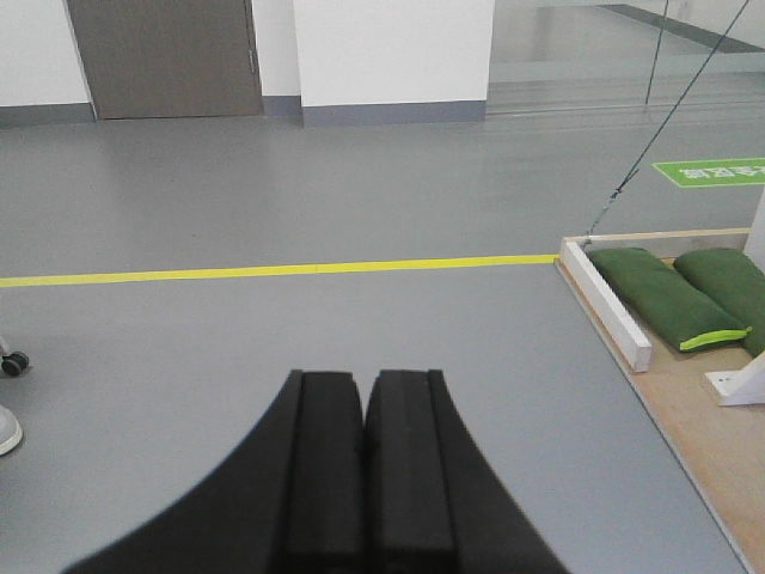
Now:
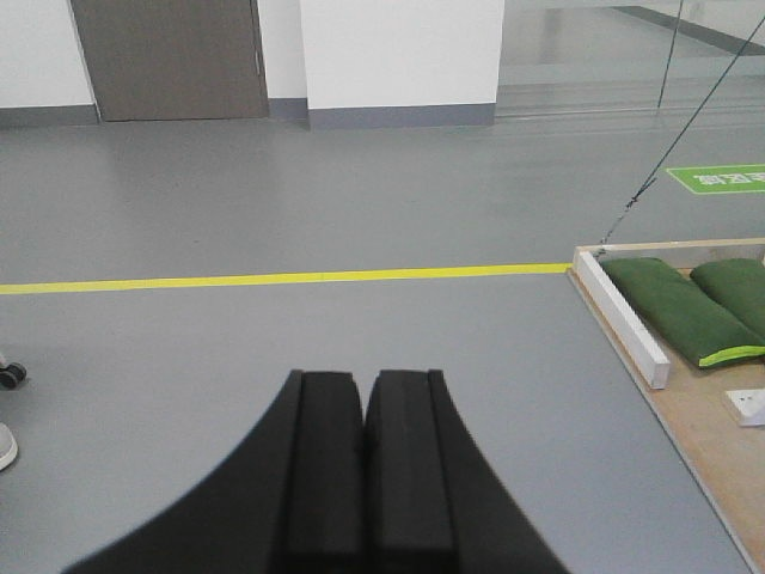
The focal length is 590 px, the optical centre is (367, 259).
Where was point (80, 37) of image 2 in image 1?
[76, 36]
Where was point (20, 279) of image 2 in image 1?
[21, 272]
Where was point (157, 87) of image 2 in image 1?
[152, 85]
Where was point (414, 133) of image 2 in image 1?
[406, 129]
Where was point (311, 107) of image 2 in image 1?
[305, 104]
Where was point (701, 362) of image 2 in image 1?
[681, 346]
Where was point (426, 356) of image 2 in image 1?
[419, 345]
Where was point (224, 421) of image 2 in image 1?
[222, 405]
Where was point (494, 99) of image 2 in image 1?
[484, 97]
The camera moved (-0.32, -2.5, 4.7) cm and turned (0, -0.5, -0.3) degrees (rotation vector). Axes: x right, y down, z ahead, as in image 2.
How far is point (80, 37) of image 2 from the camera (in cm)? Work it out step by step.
In image 1: (76, 36)
Lens distortion: small
With the camera's turn undone = (76, 36) rotated by (0, 0.5, 0.3) degrees = (84, 35)
Shift in x = 84 - 80 = 4 px, too small to triangulate
Estimated depth ≈ 306.8 cm
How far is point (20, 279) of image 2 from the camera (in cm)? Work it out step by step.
In image 1: (21, 272)
Lens distortion: small
With the camera's turn undone = (21, 272) rotated by (0, 0.5, 0.3) degrees = (28, 270)
Shift in y = 270 - 279 = -9 px, too small to triangulate
Estimated depth ≈ 188.8 cm
